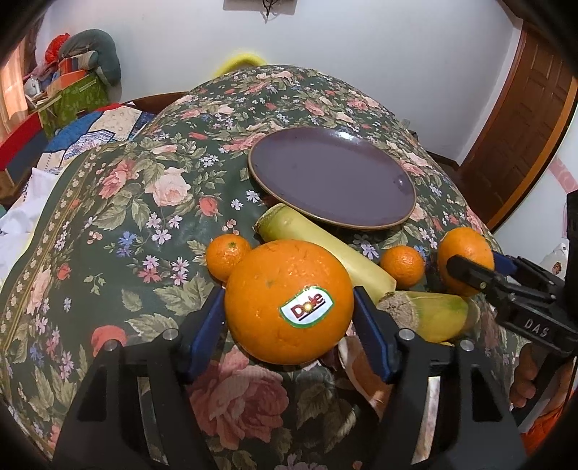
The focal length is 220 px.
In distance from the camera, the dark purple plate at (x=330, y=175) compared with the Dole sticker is farther.
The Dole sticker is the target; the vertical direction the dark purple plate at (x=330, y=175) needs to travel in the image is down.
